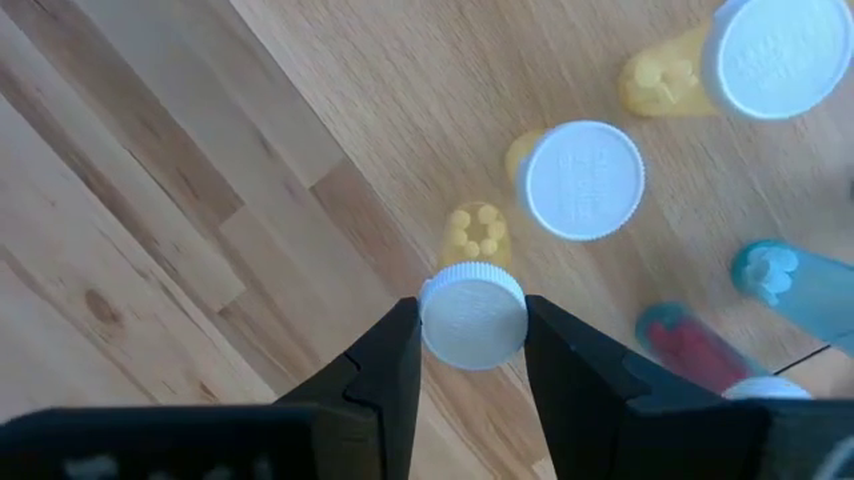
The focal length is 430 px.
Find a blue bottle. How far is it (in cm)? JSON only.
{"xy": [786, 287], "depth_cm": 14.0}
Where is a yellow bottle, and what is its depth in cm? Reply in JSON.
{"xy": [473, 316], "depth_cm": 9.9}
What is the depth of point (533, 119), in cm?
14.9
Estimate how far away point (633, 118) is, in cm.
14.7
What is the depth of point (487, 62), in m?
0.14
